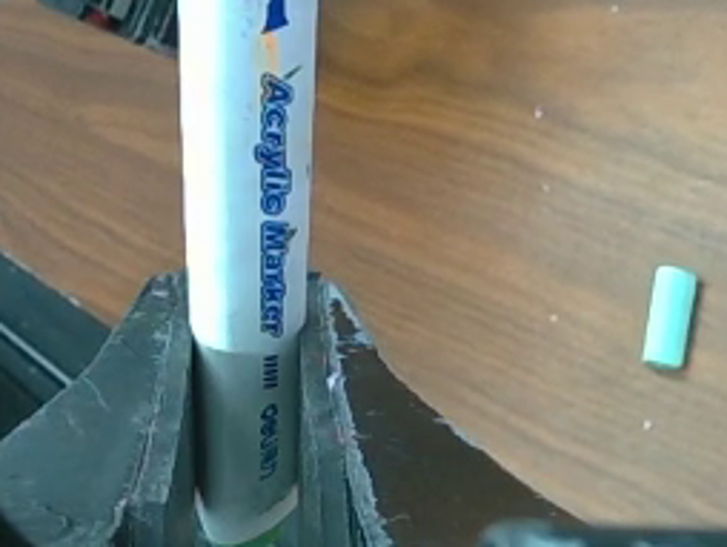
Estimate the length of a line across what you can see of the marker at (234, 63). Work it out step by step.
Physical size ≈ 1.2 cm
Edges: (181, 63), (313, 63)
Apparent size = 313 - 181 = 132 px
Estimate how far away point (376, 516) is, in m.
0.07
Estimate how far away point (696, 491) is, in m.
0.33
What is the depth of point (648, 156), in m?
0.38
